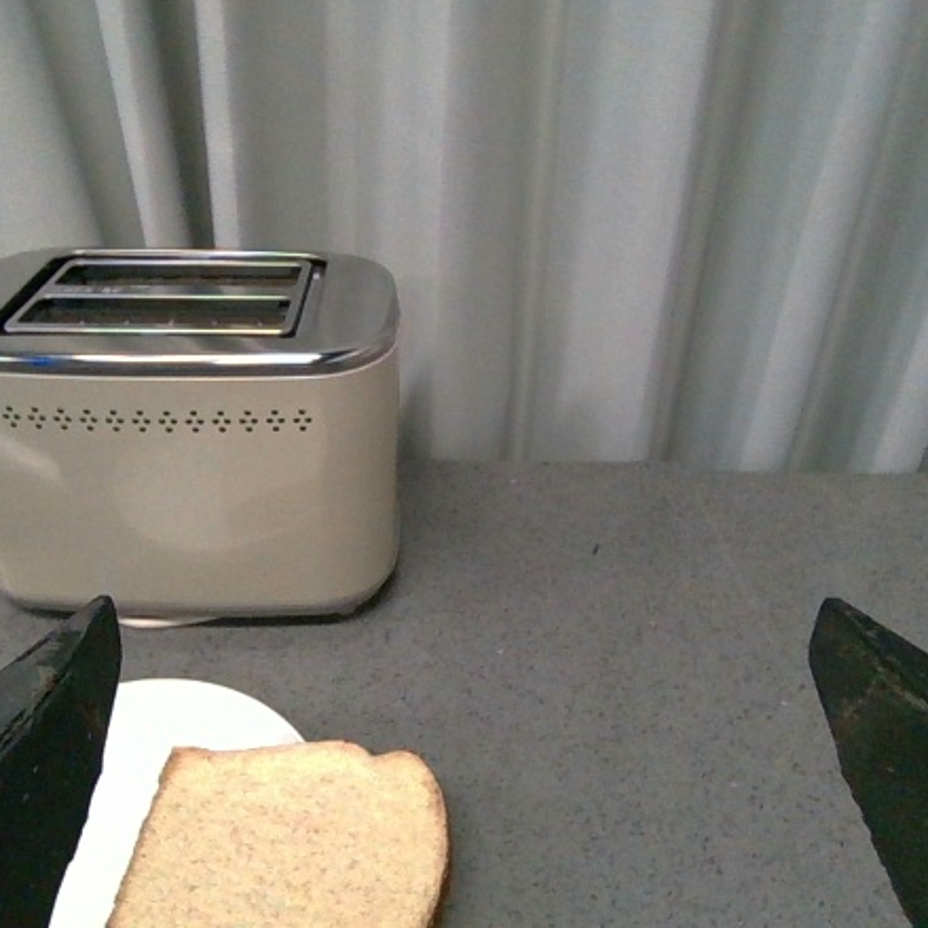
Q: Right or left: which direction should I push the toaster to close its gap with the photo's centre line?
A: Right
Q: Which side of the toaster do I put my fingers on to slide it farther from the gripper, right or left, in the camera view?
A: Right
